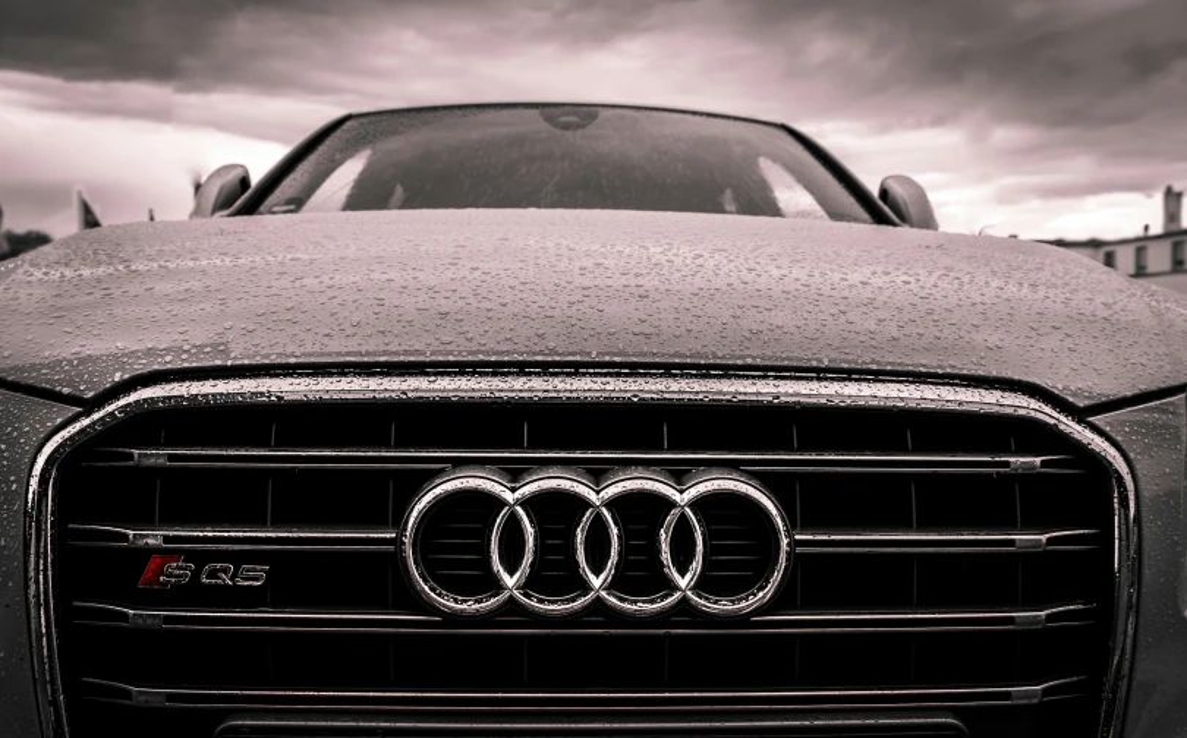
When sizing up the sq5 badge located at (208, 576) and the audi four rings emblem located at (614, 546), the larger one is the audi four rings emblem.
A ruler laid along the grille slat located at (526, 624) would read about 750 millimeters.
